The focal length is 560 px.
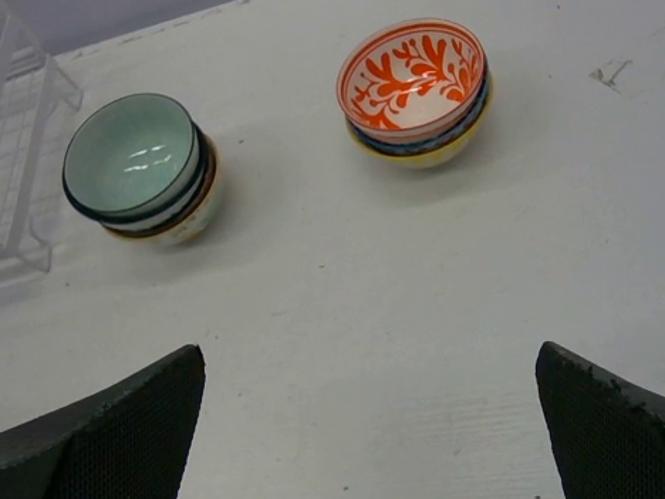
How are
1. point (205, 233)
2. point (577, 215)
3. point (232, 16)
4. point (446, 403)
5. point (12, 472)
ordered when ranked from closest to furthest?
point (12, 472), point (446, 403), point (577, 215), point (205, 233), point (232, 16)

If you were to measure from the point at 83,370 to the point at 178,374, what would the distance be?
41.0cm

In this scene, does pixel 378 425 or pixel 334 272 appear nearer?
pixel 378 425

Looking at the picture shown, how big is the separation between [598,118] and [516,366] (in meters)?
0.222

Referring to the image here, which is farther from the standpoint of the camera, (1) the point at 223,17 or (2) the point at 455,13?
(1) the point at 223,17

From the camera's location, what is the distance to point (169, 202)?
45.2cm

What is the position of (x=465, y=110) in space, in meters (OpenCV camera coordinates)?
(0.097, -0.101, 0.406)

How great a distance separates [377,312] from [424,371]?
2.41 inches

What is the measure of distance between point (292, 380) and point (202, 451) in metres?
0.085

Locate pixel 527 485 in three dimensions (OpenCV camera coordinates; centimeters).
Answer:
(12.3, 14.8, 33.5)

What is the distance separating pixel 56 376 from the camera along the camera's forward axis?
50.1cm

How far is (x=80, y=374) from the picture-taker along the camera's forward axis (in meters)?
0.493

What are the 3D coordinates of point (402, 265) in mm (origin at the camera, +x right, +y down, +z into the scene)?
(56, 13, 442)

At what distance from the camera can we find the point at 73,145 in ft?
1.565

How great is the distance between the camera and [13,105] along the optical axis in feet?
2.399

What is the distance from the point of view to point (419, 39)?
0.459 meters

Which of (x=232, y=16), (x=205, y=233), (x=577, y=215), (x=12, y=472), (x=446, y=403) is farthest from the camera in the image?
(x=232, y=16)

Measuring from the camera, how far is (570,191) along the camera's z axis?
425 mm

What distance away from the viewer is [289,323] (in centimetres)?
44.9

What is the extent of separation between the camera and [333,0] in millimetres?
632

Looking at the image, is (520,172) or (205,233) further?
(205,233)

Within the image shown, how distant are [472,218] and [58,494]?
39.5cm

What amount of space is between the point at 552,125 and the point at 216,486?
1.275ft
